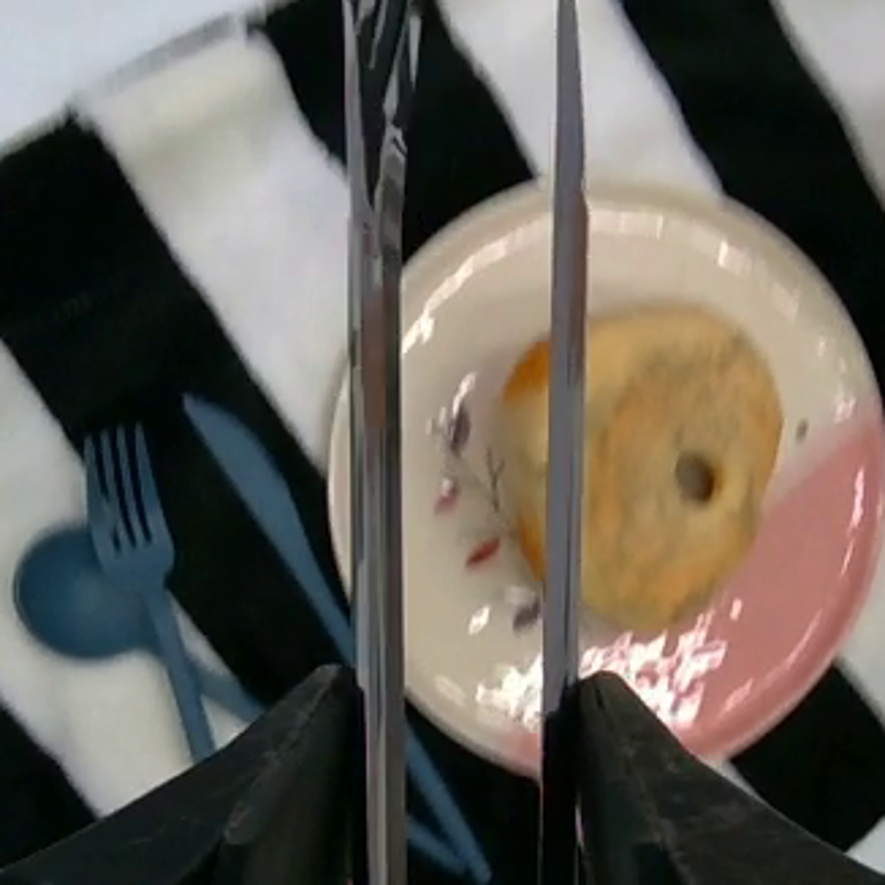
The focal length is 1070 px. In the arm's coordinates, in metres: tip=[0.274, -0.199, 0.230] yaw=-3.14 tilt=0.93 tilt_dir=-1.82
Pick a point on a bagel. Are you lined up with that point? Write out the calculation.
Bagel: pixel (674, 465)
Where the gripper would land if lowered straight down: (299, 624)
Offset right in the picture ≈ 0.114 m
Offset up in the picture ≈ 0.051 m
Picture right, in the arm's axes = (cos(yaw), sin(yaw)) = (cos(-3.14), sin(-3.14)) = (-1.000, -0.002)
Picture up, in the arm's axes = (-sin(yaw), cos(yaw)) = (0.002, -1.000)
Move = offset right × picture right + offset up × picture up = 0.114 × (-1.000, -0.002) + 0.051 × (0.002, -1.000) = (-0.114, -0.051) m
Goal = tip + move = (0.274, -0.199) + (-0.114, -0.051) = (0.160, -0.250) m
Distance to move = √((-0.114)² + (-0.051)²) = 0.125 m
Lined up (within 0.02 m)? 0.125 ≥ 0.02, so no
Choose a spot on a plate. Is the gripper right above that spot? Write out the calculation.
Plate: pixel (810, 587)
Where the gripper would land if lowered straight down: (299, 624)
Offset right in the picture ≈ 0.189 m
Offset up in the picture ≈ 0.011 m
Picture right, in the arm's axes = (cos(yaw), sin(yaw)) = (cos(-3.14), sin(-3.14)) = (-1.000, -0.002)
Picture up, in the arm's axes = (-sin(yaw), cos(yaw)) = (0.002, -1.000)
Move = offset right × picture right + offset up × picture up = 0.189 × (-1.000, -0.002) + 0.011 × (0.002, -1.000) = (-0.189, -0.011) m
Goal = tip + move = (0.274, -0.199) + (-0.189, -0.011) = (0.085, -0.210) m
Distance to move = √((-0.189)² + (-0.011)²) = 0.189 m
Lined up (within 0.02 m)? 0.189 ≥ 0.02, so no
